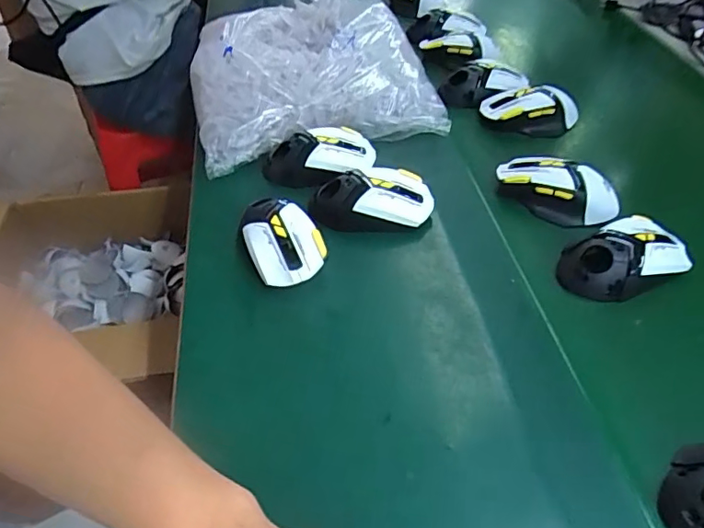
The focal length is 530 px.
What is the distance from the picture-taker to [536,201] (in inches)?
20.84

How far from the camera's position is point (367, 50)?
2.126ft

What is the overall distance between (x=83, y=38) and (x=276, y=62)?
60.4cm

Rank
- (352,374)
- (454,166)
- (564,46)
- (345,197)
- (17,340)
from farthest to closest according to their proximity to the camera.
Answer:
(564,46)
(454,166)
(345,197)
(352,374)
(17,340)

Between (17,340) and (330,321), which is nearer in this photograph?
(17,340)

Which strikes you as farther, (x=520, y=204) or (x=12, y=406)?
(x=520, y=204)

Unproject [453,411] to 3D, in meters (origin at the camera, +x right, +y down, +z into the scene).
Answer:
(0.073, 0.107, 0.384)

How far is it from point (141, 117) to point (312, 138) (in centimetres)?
67.6

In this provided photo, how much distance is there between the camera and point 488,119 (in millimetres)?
636

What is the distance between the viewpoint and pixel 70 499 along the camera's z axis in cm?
28.7

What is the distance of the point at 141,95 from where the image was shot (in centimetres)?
105.9

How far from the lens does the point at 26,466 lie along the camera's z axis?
0.945 ft

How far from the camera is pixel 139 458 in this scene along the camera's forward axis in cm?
29.4

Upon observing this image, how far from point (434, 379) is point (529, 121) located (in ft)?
1.225

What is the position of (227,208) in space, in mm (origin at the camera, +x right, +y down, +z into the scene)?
(-127, -57, 539)

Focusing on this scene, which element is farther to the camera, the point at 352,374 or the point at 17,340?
the point at 352,374

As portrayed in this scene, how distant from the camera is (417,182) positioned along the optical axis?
1.703ft

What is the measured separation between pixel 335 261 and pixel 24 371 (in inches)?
10.13

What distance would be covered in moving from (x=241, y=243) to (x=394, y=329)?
0.164 meters

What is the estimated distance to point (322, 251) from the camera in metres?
0.465

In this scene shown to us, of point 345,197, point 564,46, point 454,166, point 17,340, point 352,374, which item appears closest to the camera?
point 17,340

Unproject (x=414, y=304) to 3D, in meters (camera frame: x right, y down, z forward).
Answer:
(0.053, 0.035, 0.447)

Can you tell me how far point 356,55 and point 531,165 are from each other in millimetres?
247
